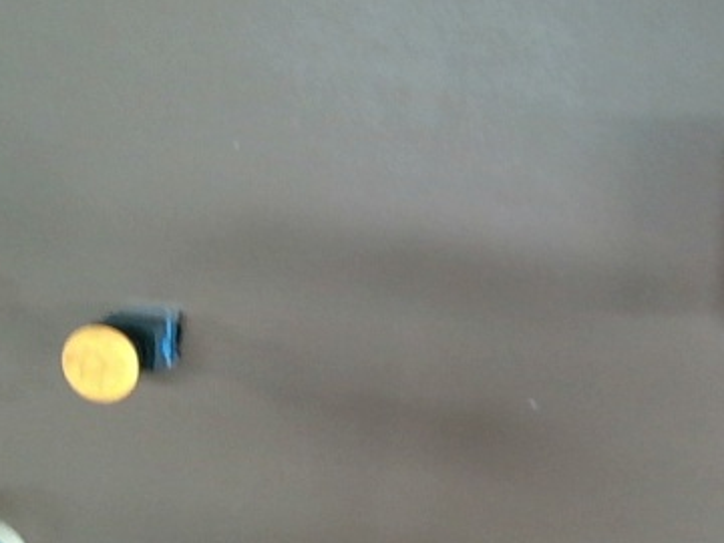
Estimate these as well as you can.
width across the yellow cap at pixel (99, 358) (centimetres): 4
depth to the yellow cap at pixel (99, 358) (centimetres): 39
